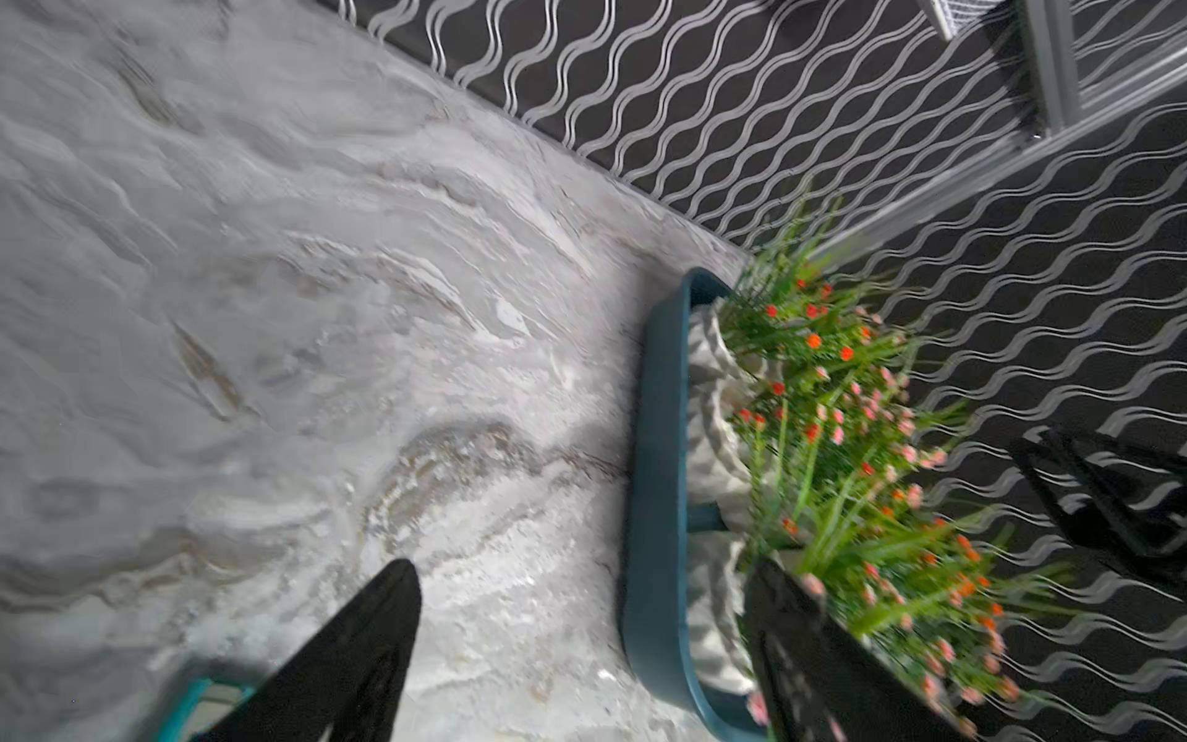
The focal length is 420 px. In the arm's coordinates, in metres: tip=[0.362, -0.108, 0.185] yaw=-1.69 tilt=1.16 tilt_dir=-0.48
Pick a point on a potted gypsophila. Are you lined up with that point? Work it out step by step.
Potted gypsophila: at (801, 423)
Where the gripper would land if it went straight down: (369, 612)
Gap right in the picture ≈ 0.250 m
Gap up in the picture ≈ 0.119 m
Picture right, in the arm's axes = (cos(yaw), sin(yaw)) = (cos(-1.69), sin(-1.69)) = (-0.119, -0.993)
Picture up, in the arm's axes = (-sin(yaw), cos(yaw)) = (0.993, -0.119)
Move = gap right × picture right + gap up × picture up = 0.250 × (-0.119, -0.993) + 0.119 × (0.993, -0.119) = (0.088, -0.262) m
Target = tip + move = (0.362, -0.108) + (0.088, -0.262) = (0.450, -0.370) m
Length of the move = √(0.088² + (-0.262)²) = 0.276 m
Lined up (within 0.02 m)? 0.276 ≥ 0.02, so no
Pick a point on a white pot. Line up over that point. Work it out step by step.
White pot: at (723, 671)
Where the gripper would land if it went straight down: (369, 612)
Gap right in the picture ≈ 0.197 m
Gap up in the picture ≈ -0.027 m
Picture right, in the arm's axes = (cos(yaw), sin(yaw)) = (cos(-1.69), sin(-1.69)) = (-0.119, -0.993)
Picture up, in the arm's axes = (-sin(yaw), cos(yaw)) = (0.993, -0.119)
Move = gap right × picture right + gap up × picture up = 0.197 × (-0.119, -0.993) + (-0.027) × (0.993, -0.119) = (-0.050, -0.192) m
Target = tip + move = (0.362, -0.108) + (-0.050, -0.192) = (0.312, -0.300) m
Length of the move = √((-0.050)² + (-0.192)²) = 0.198 m
Already lined up (within 0.02 m)? 0.198 ≥ 0.02, so no
